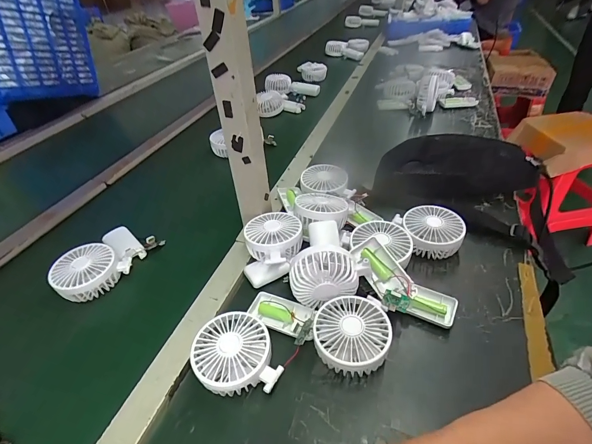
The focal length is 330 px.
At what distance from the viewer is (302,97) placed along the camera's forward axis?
0.97m

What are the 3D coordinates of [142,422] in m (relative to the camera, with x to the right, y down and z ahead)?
(-0.163, 0.213, 0.346)

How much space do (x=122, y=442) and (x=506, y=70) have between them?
206.4cm

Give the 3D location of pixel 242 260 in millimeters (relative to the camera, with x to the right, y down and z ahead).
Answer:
(-83, 59, 505)

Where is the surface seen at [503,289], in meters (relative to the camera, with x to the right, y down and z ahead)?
(0.278, 0.091, 0.437)

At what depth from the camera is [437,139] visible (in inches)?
24.69

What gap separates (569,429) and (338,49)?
1456 millimetres

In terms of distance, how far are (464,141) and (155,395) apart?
0.64 meters

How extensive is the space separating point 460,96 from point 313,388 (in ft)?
2.87

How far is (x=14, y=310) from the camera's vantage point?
1.857 feet

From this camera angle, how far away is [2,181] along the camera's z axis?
81.7cm

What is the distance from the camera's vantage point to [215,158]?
2.523 ft

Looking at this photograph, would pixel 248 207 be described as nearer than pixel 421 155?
Yes

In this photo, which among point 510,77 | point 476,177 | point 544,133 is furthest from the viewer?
point 510,77

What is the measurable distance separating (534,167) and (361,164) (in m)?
0.37

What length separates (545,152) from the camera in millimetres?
1236

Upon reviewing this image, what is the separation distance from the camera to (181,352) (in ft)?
1.33

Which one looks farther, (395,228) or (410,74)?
(410,74)

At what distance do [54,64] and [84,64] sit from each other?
9.0cm

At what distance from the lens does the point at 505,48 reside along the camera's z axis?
7.473 ft

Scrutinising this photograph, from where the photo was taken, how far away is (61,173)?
3.270 feet

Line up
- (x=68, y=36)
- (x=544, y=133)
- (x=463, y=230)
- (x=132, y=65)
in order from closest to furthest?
(x=463, y=230) → (x=68, y=36) → (x=544, y=133) → (x=132, y=65)

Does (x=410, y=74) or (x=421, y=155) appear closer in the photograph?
(x=421, y=155)
